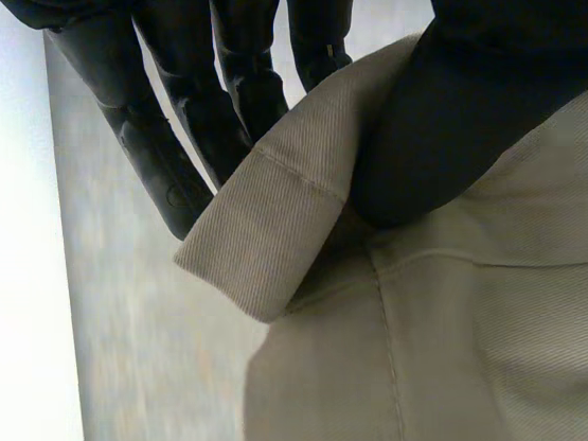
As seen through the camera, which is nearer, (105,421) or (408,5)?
(105,421)

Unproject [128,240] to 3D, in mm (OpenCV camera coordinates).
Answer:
(-333, 40, 843)

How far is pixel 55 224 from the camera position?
850mm

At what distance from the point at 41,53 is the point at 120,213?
0.465 m

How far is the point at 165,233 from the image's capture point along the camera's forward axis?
2.769ft

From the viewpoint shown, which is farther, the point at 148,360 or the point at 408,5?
the point at 408,5

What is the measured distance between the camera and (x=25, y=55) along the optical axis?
36.73 inches

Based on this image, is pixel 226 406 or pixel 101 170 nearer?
pixel 226 406

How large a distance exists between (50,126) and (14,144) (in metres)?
0.142

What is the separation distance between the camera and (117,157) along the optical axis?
0.922m

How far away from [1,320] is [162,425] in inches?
12.16

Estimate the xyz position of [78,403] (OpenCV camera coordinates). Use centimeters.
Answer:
(-37.7, 32.1, 72.2)

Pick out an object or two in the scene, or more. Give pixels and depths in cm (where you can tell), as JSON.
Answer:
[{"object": "grey speckled panel", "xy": [145, 359], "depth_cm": 74.8}, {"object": "white band", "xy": [12, 296]}, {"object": "stitched hem", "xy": [266, 232]}, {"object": "tan shorts", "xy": [494, 359]}]

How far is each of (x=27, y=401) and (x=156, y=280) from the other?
28.0 cm

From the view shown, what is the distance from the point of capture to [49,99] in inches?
38.41

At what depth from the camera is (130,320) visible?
0.777m

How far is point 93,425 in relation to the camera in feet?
2.318

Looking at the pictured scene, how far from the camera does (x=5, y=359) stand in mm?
644
